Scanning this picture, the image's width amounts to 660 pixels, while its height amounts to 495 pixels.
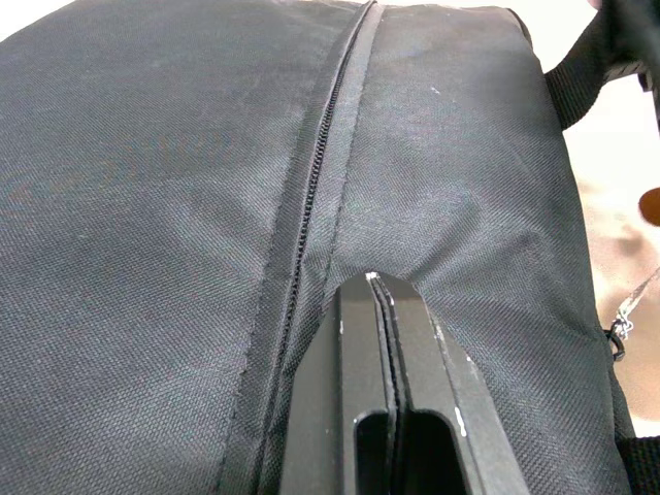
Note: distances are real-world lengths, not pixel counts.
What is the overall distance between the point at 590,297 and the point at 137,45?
0.194 meters

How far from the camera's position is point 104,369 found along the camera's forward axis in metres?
0.082

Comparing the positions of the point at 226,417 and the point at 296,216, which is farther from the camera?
the point at 296,216

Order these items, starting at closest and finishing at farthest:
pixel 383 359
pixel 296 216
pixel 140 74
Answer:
pixel 383 359 < pixel 296 216 < pixel 140 74

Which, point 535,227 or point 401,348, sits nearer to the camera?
point 401,348

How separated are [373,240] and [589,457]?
0.213ft

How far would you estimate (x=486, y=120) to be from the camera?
0.139 meters

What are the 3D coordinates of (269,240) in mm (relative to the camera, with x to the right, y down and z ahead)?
(-16, -2, 105)

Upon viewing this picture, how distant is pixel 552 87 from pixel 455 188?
85mm

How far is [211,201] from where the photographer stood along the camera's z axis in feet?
0.361

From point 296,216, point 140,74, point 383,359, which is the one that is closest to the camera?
point 383,359

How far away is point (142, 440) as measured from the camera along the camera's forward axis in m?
0.075

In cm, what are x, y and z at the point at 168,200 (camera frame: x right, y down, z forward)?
(-4.4, -1.3, 11.0)

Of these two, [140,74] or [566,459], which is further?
[140,74]

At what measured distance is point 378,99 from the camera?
0.144 m

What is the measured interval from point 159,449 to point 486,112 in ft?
0.452

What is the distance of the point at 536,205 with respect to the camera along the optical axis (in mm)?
121

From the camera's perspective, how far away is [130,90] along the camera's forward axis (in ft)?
0.491

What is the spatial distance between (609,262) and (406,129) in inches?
3.67

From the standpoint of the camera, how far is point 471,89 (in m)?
0.150

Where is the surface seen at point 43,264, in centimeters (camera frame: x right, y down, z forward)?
(-6.9, 0.4, 9.7)

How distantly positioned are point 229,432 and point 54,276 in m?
0.057

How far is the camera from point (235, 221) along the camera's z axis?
0.107m
